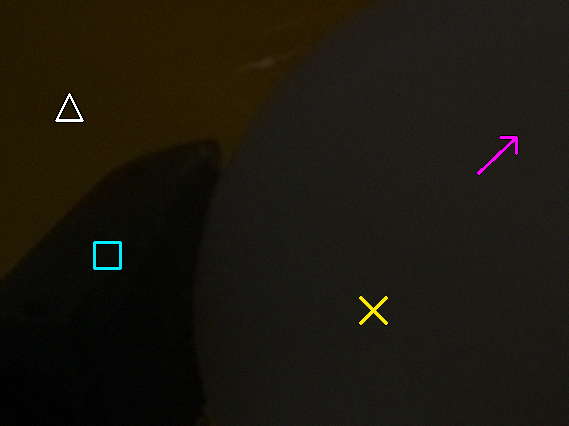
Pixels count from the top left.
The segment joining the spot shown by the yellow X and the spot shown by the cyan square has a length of 0.023 meters.
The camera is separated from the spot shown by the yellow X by 0.081 meters.
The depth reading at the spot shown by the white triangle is 0.125 meters.
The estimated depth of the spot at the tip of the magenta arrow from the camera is 0.075 meters.
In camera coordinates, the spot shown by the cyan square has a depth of 0.079 meters.
